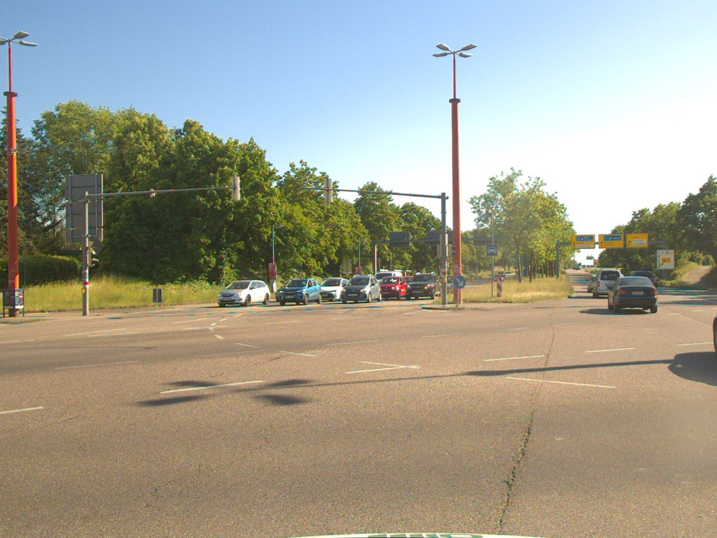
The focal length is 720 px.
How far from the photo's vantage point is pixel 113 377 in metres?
10.7

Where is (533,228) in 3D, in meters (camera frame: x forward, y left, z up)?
(71.79, -17.51, 3.84)

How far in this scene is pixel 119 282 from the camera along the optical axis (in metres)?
52.9

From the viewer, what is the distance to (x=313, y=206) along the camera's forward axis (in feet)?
262

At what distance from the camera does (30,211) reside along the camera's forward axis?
262 feet

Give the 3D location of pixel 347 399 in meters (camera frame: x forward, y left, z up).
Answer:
(8.67, 0.14, -1.48)

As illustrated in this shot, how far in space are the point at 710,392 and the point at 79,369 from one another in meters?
9.47

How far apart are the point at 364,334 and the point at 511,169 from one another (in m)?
56.9

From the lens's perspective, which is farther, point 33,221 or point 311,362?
point 33,221

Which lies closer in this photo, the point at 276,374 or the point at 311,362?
the point at 276,374

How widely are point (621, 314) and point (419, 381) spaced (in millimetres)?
19256

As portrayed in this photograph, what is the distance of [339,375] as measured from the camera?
10.6 metres

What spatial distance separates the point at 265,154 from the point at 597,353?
4907 cm

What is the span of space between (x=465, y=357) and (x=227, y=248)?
5145 cm

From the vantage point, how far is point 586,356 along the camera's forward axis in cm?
1298

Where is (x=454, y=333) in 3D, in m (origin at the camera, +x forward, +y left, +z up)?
(18.00, -2.40, -1.55)

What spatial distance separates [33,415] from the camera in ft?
26.1

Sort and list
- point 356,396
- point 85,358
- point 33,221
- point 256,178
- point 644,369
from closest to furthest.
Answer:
point 356,396, point 644,369, point 85,358, point 256,178, point 33,221

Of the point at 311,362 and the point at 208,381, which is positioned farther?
the point at 311,362

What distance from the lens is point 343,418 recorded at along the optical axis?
759 centimetres

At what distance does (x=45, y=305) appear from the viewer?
4257 cm

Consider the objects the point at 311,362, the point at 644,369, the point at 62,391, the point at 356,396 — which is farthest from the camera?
the point at 311,362

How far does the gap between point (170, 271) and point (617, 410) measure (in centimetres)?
5149
